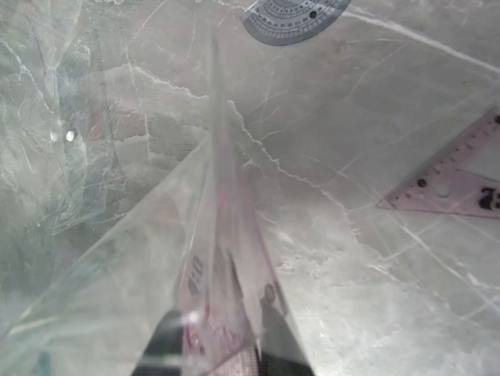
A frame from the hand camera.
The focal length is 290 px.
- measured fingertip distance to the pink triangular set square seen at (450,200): 152mm
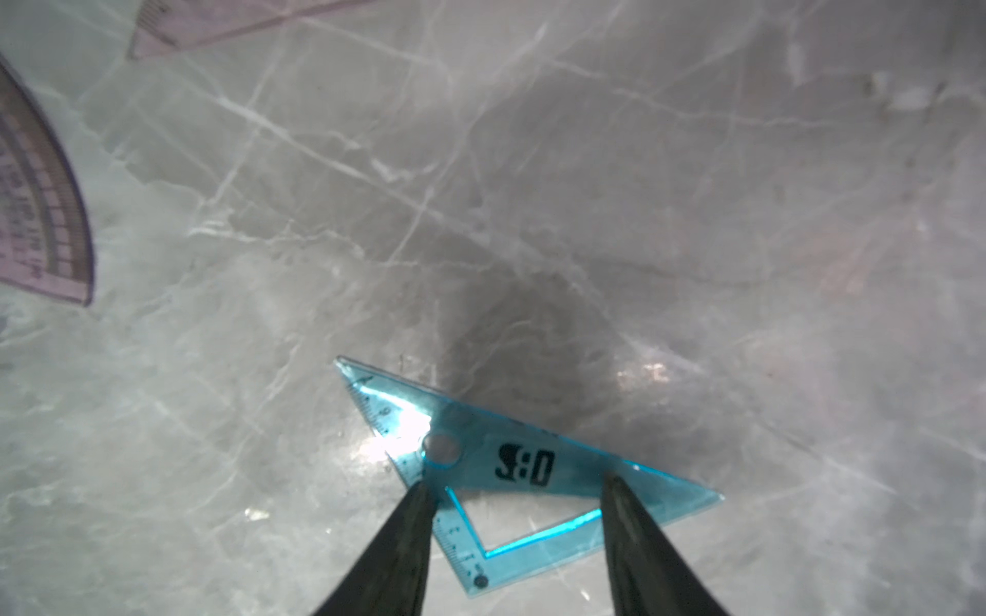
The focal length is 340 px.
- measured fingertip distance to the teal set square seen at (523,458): 11mm
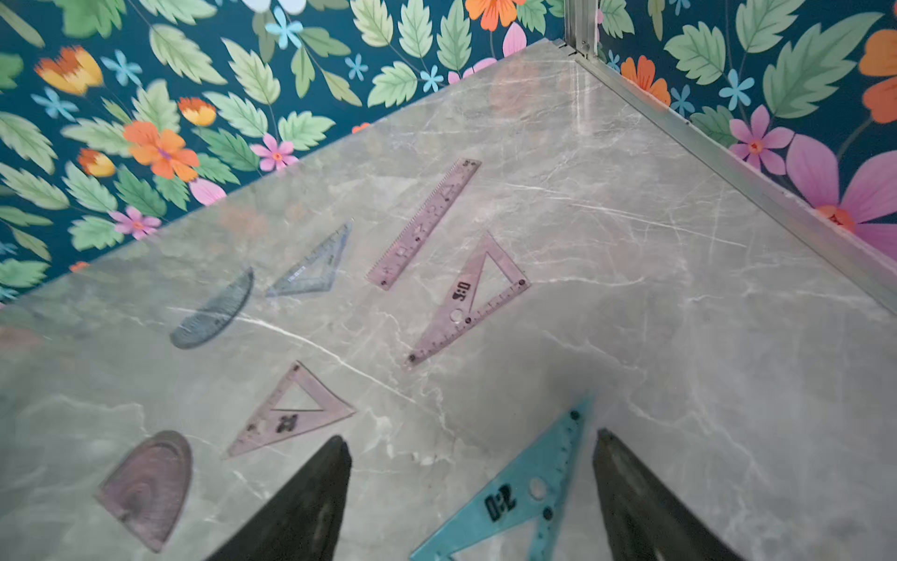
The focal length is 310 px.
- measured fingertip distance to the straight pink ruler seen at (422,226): 236mm
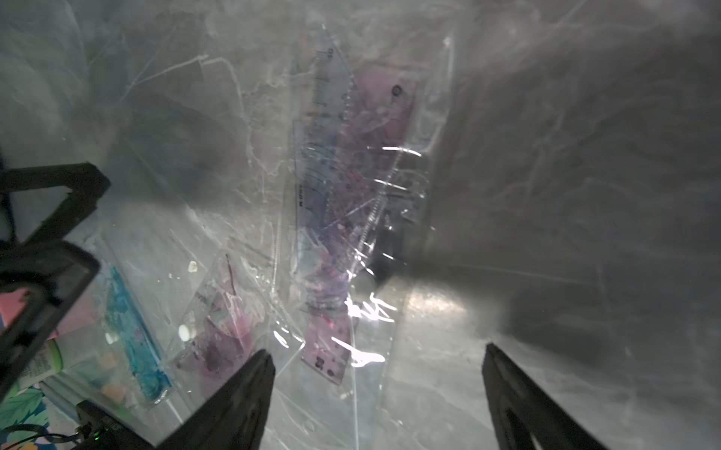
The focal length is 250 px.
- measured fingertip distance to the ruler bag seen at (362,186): 71mm
